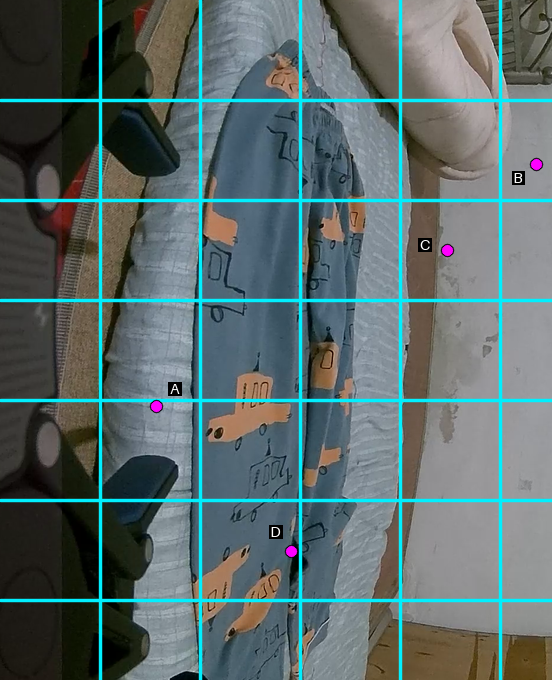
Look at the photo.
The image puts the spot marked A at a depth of twenty-one centimetres.
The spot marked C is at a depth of one hundred sixty-five centimetres.
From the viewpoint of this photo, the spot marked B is one hundred fifty-two centimetres away.
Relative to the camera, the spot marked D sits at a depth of thirty-six centimetres.
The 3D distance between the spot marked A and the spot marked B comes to one hundred ninety-one centimetres.
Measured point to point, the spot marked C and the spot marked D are one hundred fifty-five centimetres apart.
